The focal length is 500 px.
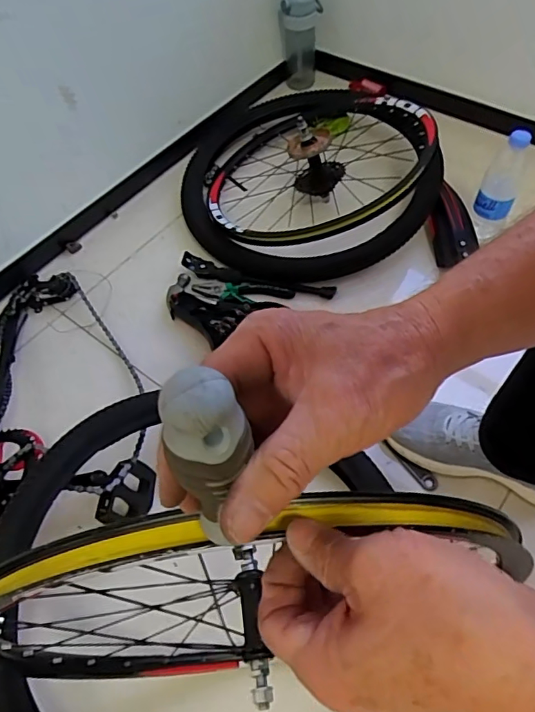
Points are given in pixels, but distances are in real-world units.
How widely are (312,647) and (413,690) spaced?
1.82 inches

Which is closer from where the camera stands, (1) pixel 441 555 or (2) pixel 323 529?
(1) pixel 441 555

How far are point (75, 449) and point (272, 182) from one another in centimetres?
65.9

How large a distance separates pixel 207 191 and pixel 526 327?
0.905 metres

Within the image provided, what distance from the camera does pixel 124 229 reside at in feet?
3.530

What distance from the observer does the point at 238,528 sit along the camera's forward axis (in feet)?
0.616

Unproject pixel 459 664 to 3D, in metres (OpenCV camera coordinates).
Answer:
(0.064, 0.102, 0.166)

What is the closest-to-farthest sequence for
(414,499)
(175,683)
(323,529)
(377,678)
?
(377,678), (323,529), (414,499), (175,683)

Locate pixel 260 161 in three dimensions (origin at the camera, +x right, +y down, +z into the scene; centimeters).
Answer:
(-1.6, -41.0, 105.7)

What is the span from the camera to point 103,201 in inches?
39.48

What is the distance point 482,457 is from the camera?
0.673 metres

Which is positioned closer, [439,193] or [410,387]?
[410,387]

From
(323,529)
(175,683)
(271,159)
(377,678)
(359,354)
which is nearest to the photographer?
(377,678)

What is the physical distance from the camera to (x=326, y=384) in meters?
0.207

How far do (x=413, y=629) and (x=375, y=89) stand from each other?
4.255ft

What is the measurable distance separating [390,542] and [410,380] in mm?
67

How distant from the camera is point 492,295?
0.753ft

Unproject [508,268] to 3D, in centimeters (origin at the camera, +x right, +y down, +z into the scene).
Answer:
(11.2, -4.1, 23.3)

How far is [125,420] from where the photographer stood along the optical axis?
0.664 metres

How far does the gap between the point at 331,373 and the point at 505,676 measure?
11.9 centimetres

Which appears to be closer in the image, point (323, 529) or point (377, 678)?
point (377, 678)

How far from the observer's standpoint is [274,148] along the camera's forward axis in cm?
108.1

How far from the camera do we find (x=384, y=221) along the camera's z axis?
2.987ft
